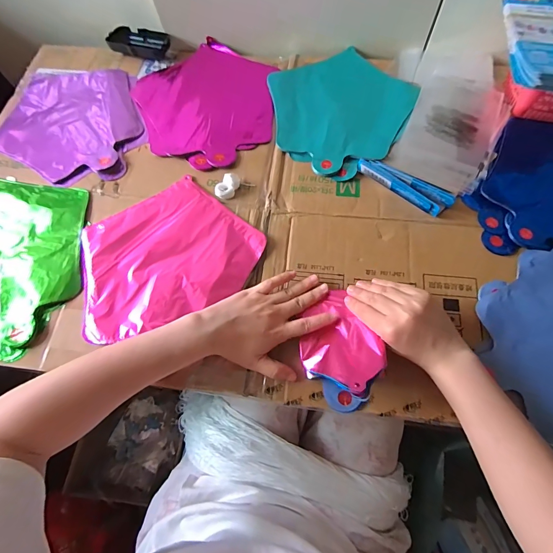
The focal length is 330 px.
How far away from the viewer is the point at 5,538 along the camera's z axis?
0.777 ft

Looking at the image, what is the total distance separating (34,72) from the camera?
0.613 metres

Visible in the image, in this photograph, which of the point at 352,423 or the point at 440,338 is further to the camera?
the point at 352,423

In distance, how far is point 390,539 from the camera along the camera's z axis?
0.458 meters

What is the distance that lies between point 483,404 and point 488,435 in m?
0.028

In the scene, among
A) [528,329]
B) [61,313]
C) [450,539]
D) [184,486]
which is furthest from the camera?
[450,539]

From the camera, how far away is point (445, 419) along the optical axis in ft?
1.180

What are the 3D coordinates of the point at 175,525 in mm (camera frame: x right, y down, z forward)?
(-134, 332, 443)

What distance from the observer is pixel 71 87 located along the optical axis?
583mm

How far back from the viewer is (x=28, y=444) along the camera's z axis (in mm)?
284

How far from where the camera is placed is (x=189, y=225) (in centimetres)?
45.6

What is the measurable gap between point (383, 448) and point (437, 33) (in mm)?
693

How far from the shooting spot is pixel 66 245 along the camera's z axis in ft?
1.497

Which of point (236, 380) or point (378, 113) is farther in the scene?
point (378, 113)

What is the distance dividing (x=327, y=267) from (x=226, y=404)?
0.259 metres

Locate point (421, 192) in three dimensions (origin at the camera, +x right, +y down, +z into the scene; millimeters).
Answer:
(193, -111, 439)

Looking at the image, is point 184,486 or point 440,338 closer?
point 440,338

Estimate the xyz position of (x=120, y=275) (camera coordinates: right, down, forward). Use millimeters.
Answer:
(-203, -1, 435)

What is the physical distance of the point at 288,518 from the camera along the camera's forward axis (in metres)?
0.435

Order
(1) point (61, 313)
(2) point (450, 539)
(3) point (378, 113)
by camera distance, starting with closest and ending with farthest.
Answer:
(1) point (61, 313) < (3) point (378, 113) < (2) point (450, 539)

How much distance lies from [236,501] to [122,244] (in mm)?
378

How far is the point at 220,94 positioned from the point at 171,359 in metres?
0.444

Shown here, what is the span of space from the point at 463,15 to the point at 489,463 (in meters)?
0.677
